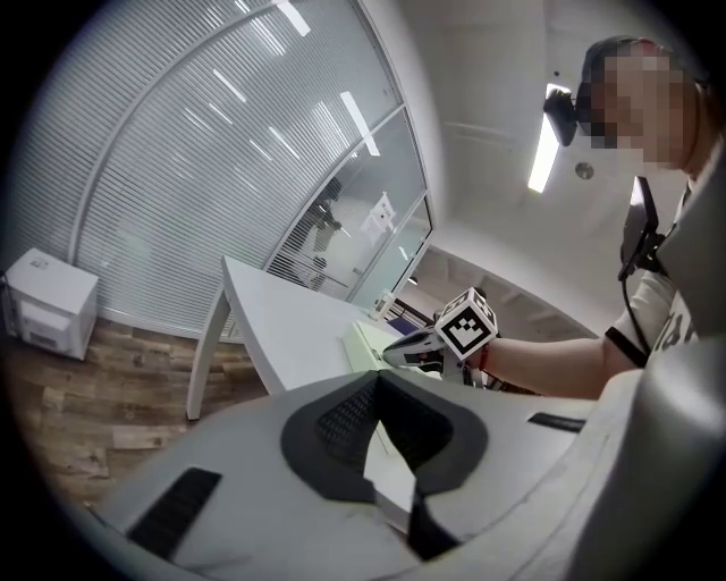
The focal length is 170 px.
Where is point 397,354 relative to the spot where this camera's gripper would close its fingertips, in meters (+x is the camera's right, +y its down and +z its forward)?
(0.046, 0.061, 0.185)

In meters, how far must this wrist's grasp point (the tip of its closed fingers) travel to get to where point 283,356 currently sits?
0.193

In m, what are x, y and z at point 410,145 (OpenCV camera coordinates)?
(0.394, -1.361, 1.294)

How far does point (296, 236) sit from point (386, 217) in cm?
94.8

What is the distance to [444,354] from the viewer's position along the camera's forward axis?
252 mm

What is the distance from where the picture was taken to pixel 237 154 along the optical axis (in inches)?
22.34

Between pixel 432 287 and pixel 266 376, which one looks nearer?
pixel 266 376

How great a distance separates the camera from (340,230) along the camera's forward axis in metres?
1.329

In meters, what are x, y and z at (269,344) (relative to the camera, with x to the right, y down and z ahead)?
(-0.154, 0.084, 0.241)

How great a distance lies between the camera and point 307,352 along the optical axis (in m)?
0.290

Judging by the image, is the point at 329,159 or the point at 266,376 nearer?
the point at 266,376

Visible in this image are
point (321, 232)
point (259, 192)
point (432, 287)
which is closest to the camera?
point (259, 192)

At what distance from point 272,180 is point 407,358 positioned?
104.9 cm

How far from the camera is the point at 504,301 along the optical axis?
152.10 inches

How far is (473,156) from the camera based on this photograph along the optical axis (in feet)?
6.277

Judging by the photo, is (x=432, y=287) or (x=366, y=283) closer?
(x=366, y=283)

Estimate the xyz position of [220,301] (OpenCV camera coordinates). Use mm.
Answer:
(-432, 30, 412)

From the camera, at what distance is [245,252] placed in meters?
0.878

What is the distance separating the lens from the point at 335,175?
3.341 feet

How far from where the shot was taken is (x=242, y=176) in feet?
2.117

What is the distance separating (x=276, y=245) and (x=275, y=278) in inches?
22.82

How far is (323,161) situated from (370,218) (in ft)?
2.208

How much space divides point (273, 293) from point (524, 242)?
137.37 inches

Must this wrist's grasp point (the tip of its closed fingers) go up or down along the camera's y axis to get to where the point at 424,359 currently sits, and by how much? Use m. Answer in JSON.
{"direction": "down", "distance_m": 0.062}

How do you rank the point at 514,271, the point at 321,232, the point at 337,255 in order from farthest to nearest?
1. the point at 514,271
2. the point at 337,255
3. the point at 321,232

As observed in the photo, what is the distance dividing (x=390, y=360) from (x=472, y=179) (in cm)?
335.3

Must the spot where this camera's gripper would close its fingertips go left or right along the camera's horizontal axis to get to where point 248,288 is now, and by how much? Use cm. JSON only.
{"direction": "left", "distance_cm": 28.9}
